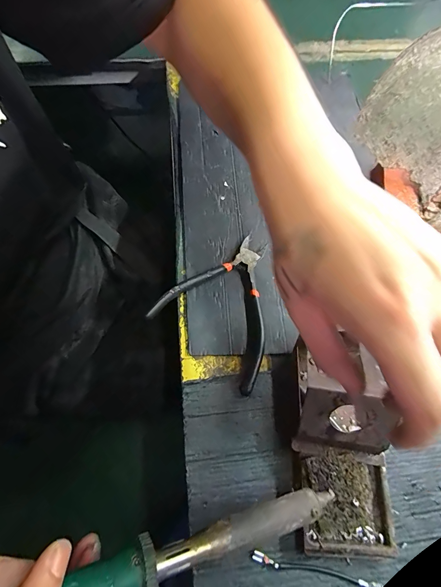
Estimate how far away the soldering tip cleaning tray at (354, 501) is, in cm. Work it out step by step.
Edges: (344, 451), (345, 557)
Real size across the view ≈ 8.5 cm
Apparent size = sqrt((345 - 344)^2 + (557 - 451)^2) = 106 px
Focal length ≈ 310 px
Depth = focal length * real size / apparent size = 310 * 8.5 / 106 = 24.9 cm
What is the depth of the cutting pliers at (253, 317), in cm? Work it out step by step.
Edges: (151, 308), (253, 390)
Real size across the view ≈ 13.6 cm
Apparent size = sqrt((253 - 151)^2 + (390 - 308)^2) = 131 px
Depth = focal length * real size / apparent size = 310 * 13.6 / 131 = 32.2 cm
